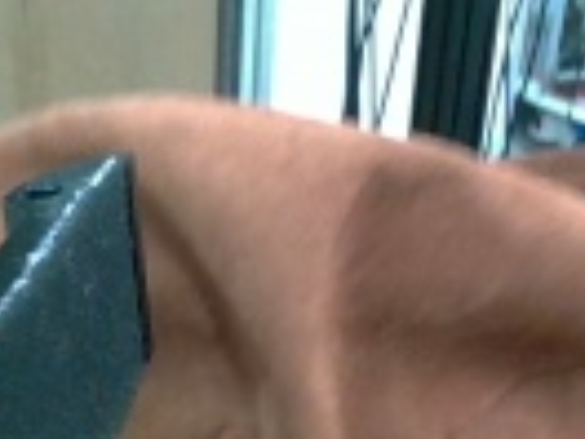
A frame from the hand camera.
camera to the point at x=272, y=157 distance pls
14.0 cm
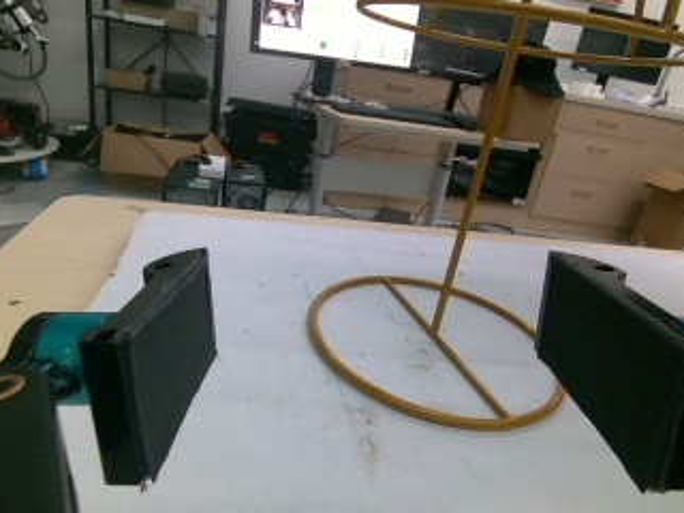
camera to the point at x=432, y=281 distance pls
39.3 cm
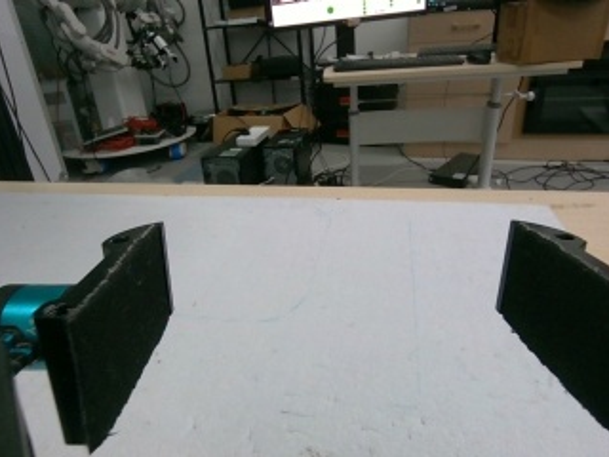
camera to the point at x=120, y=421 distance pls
20.1 cm
